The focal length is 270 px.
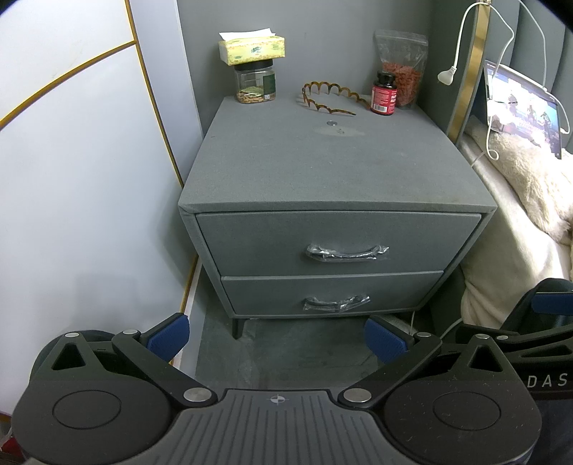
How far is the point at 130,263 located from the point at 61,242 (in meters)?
0.18

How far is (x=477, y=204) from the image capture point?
36.6cm

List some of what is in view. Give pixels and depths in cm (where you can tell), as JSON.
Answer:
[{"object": "jar", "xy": [255, 84], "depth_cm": 59.8}, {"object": "plastic-wrapped handle", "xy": [347, 256], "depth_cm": 47.0}, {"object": "grey fabric nightstand", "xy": [333, 172], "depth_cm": 42.1}, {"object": "wall", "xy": [79, 179], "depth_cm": 30.3}, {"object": "similar handle", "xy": [335, 303]}, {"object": "red bottle", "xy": [384, 94], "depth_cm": 51.3}]

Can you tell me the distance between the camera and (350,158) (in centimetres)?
44.5

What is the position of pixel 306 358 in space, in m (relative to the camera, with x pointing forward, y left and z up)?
(0.684, -0.064, -0.291)

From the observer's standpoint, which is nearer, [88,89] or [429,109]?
[88,89]

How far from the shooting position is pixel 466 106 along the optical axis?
1.364 ft

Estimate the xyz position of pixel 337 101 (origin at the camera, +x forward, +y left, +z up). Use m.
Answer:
(0.604, -0.141, 0.398)

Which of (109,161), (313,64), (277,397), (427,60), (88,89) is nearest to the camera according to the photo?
(277,397)

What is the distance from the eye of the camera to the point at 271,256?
1.595ft

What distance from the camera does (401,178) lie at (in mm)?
410

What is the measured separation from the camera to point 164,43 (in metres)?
0.46

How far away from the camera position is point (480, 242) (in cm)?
41.6

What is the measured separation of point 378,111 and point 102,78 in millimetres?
600

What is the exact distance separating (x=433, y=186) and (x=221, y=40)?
680 mm

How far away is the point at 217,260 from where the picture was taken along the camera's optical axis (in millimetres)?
501

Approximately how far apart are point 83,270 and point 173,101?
1.610 feet

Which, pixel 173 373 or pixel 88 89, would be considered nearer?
pixel 173 373
